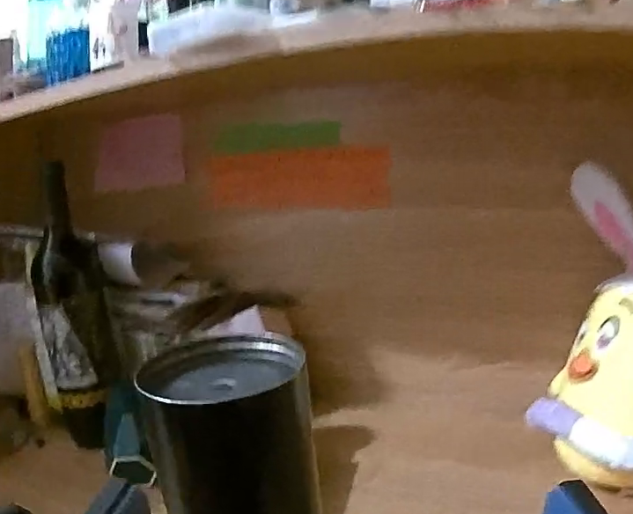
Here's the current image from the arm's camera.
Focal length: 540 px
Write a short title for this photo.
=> Cluttered wooden shelf with plush toy
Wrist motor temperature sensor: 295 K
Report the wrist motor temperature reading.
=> 295 K
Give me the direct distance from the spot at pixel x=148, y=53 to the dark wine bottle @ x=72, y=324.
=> roughly 27.1 cm
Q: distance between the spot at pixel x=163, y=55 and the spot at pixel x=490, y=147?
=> Estimated: 30.9 cm.
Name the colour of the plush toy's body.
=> Yellow
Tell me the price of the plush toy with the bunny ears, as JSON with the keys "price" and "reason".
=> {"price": null, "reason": "The photo can't show what the toy cost."}
